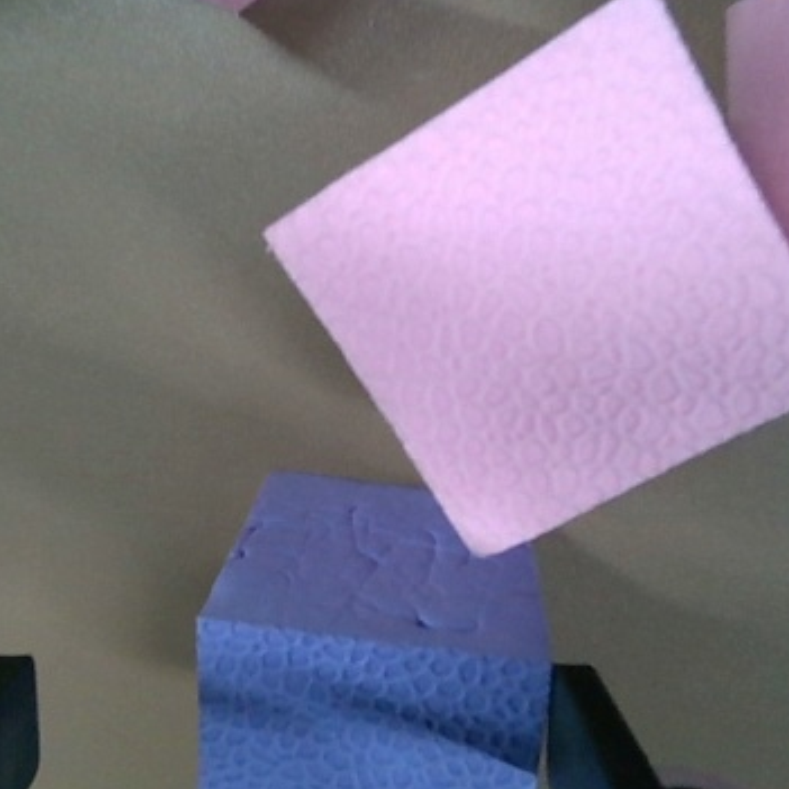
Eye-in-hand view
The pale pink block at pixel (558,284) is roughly 5.8 centimeters across.
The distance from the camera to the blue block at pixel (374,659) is 14.2 centimeters.
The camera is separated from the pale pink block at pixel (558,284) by 11.9 centimeters.
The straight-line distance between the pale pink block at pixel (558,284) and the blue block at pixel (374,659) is 6.7 centimeters.
